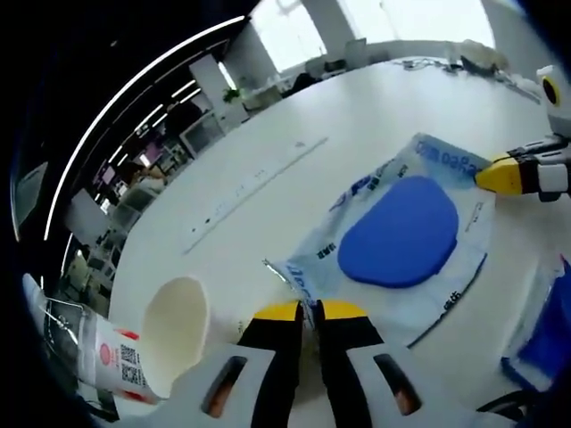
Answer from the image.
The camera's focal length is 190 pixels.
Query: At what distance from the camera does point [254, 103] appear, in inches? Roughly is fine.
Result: I'd estimate 116 in.
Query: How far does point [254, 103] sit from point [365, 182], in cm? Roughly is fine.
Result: approx 361 cm
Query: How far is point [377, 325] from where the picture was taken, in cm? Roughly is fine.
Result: The camera is 10 cm from point [377, 325].
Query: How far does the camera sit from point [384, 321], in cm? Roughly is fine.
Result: 10 cm from the camera.
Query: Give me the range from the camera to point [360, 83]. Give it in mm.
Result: The depth is 514 mm.
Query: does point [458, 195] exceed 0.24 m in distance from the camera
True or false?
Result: False
